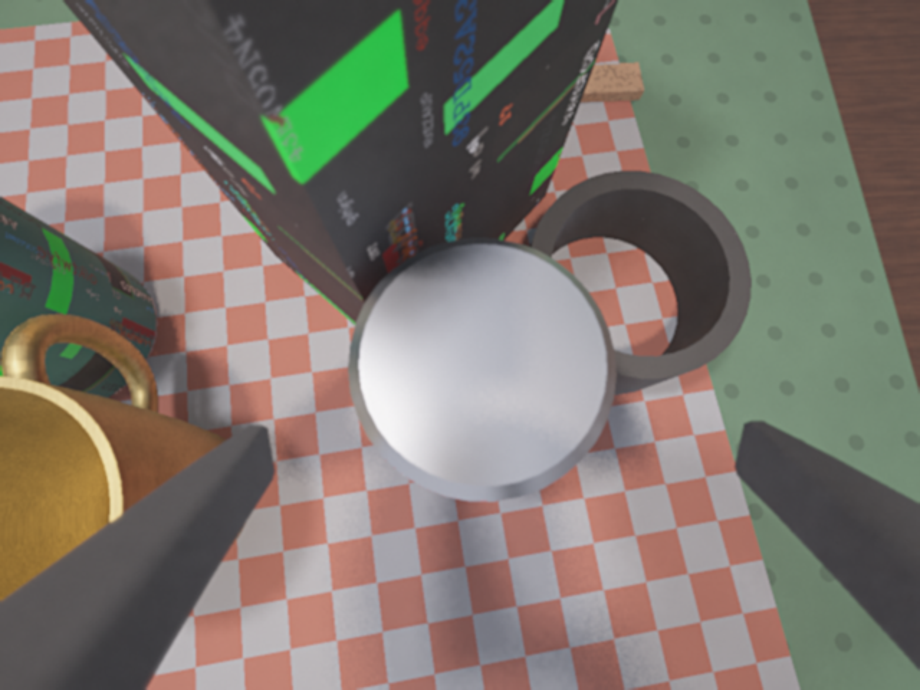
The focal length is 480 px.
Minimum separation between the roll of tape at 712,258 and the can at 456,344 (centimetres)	0.5 cm
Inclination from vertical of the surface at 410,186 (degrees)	0 degrees
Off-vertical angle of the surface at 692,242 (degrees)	0 degrees
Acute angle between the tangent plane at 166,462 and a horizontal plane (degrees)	88 degrees
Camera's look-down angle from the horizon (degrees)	76 degrees
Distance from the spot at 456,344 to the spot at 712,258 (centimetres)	14.8 cm
